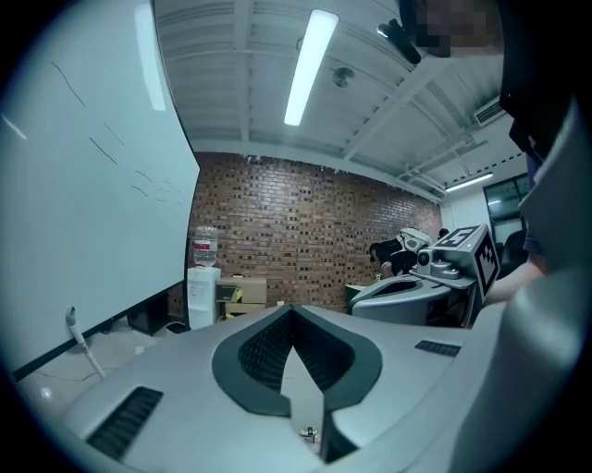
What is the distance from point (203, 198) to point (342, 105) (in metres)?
2.246

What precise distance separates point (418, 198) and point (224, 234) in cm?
419.1

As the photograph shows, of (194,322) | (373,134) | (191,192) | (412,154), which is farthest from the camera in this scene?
(412,154)

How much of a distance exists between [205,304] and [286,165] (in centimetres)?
207.4

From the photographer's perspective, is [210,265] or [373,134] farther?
[373,134]

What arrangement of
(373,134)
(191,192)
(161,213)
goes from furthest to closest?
(373,134)
(191,192)
(161,213)

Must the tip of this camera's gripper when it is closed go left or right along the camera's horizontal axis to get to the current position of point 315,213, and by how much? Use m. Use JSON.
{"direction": "right", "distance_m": 0.346}

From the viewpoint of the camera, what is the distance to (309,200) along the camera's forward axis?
2.010m

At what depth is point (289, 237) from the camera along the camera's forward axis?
6.123 ft

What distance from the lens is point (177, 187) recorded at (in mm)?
667

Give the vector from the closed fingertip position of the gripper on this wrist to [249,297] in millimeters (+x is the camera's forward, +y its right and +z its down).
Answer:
(1221, -443, 637)

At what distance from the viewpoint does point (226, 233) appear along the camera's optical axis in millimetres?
1693

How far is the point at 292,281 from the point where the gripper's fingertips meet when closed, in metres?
1.793

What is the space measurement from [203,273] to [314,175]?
1.995 m

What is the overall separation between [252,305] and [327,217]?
1.533 meters

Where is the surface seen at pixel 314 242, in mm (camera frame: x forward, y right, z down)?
(1933, 315, 171)

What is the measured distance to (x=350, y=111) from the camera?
1.499 m

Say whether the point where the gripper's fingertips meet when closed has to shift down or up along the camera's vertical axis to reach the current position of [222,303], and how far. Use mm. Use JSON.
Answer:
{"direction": "down", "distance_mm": 750}

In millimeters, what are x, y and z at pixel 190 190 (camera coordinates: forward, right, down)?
(861, -730, -285)

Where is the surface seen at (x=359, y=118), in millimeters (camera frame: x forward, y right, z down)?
(1596, 988, -1629)

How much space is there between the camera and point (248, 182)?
1846 millimetres

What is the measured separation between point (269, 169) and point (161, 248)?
173.7cm

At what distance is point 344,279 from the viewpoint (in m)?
1.960

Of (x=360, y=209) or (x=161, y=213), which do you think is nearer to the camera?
(x=161, y=213)

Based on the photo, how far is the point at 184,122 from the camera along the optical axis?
154.4 cm

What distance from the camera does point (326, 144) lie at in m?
2.213

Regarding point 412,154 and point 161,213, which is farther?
point 412,154
